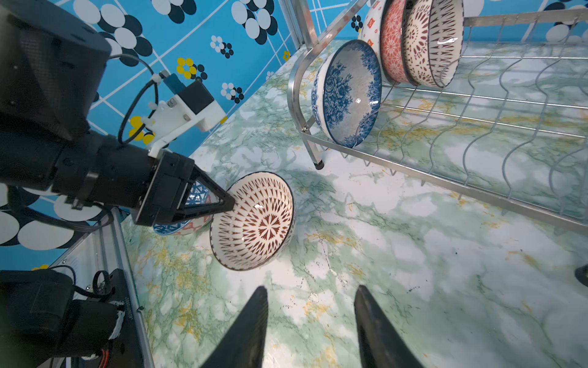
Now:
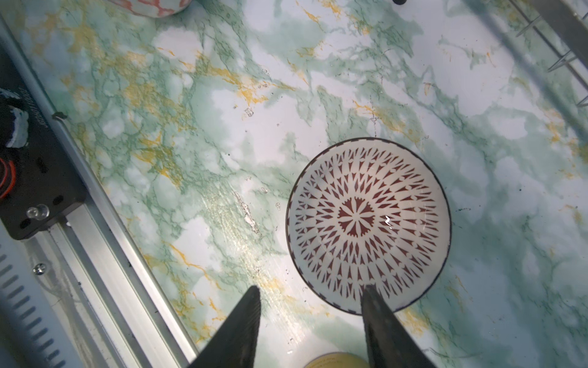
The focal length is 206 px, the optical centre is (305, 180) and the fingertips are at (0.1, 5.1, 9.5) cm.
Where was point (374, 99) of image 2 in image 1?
[318, 227]
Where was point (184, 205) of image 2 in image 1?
[200, 355]
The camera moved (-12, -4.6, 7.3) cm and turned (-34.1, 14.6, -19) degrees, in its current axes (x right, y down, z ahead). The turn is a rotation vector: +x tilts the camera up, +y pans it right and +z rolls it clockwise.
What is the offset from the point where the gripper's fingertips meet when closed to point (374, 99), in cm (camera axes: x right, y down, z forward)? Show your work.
Match in image 1: (318, 227)
Lens distortion: small
Corrected for the turn = (318, 227) rotated by (34.1, -14.6, 19) degrees = (268, 94)
Shift in x = 268 - 374 = -106 px
Pixels from centre = 268 - 305 = -37 px
Depth = (focal length * move right - pixels from centre * move ahead) / shift = (206 * (-12) - (-37) * 7.3) / (-106) = (-2472 - (-270.1)) / (-106) = -2201.9 / (-106) = 20.8 cm
Right of the camera: about 7.0 cm
Down from the camera: about -7.6 cm
Offset = (right, down, depth) - fingertips = (7.0, -7.6, 20.8) - (0.1, 5.1, 9.5) = (6.9, -12.7, 11.3) cm
Would the fingertips close on that exact spot? no
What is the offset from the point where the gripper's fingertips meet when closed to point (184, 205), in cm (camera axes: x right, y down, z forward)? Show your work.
Match in image 1: (200, 355)
Lens distortion: small
Corrected for the turn = (200, 355) rotated by (34.1, -14.6, 19) degrees = (125, 172)
Shift in x = 125 - 184 = -59 px
Pixels from centre = 125 - 305 = -180 px
Depth = (focal length * move right - pixels from centre * move ahead) / shift = (206 * (-12) - (-180) * 7.3) / (-59) = (-2472 - (-1314)) / (-59) = -1158 / (-59) = 19.6 cm
Right of the camera: about -11.5 cm
Down from the camera: about 2.2 cm
Offset = (right, down, depth) - fingertips = (-11.5, 2.2, 19.6) - (0.1, 5.1, 9.5) = (-11.6, -2.9, 10.1) cm
Would the fingertips close on that exact spot? no
